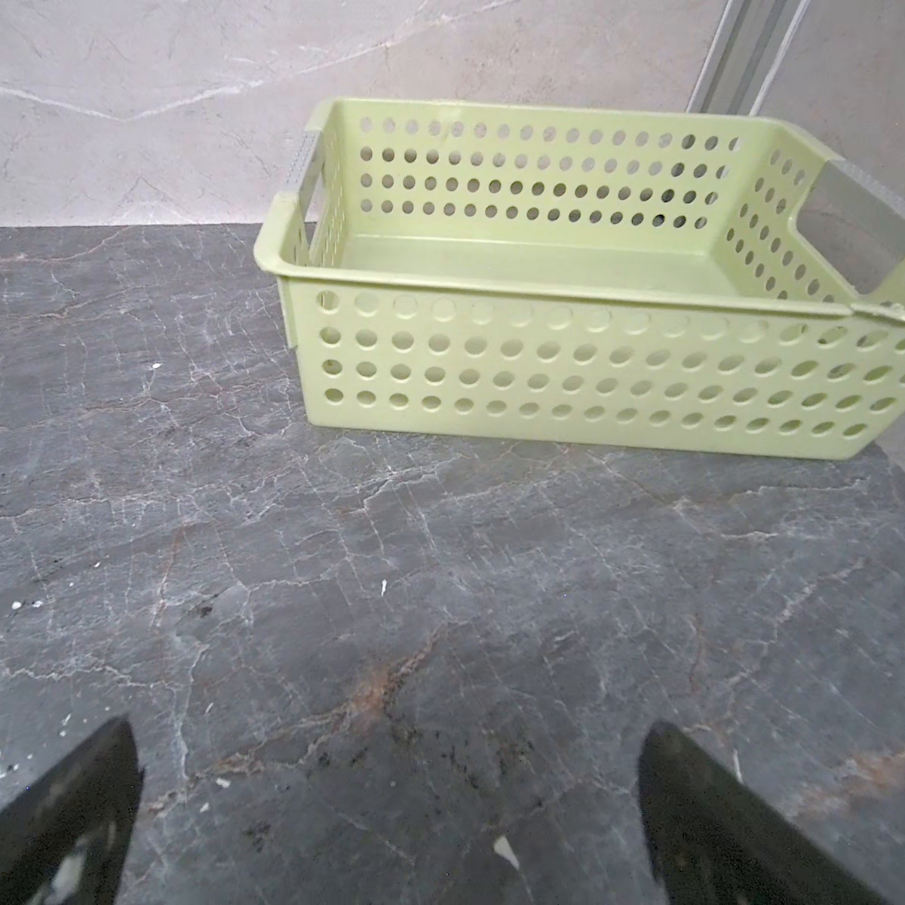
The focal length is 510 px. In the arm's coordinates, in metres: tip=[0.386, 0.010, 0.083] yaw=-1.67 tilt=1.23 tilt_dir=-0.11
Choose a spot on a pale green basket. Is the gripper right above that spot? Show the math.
Pale green basket: at (541, 259)
Spot straight below the gripper: (378, 826)
Error right in the picture ≈ 0.112 m
Error up in the picture ≈ 0.314 m
Picture right, in the arm's axes = (cos(yaw), sin(yaw)) = (cos(-1.67), sin(-1.67)) = (-0.099, -0.995)
Picture up, in the arm's axes = (-sin(yaw), cos(yaw)) = (0.995, -0.099)
Move = error right × picture right + error up × picture up = 0.112 × (-0.099, -0.995) + 0.314 × (0.995, -0.099) = (0.301, -0.143) m
New position = tip + move = (0.386, 0.010) + (0.301, -0.143) = (0.687, -0.133) m
Length of the move = √(0.301² + (-0.143)²) = 0.333 m
Lined up (within 0.02 m)? 0.333 ≥ 0.02, so no
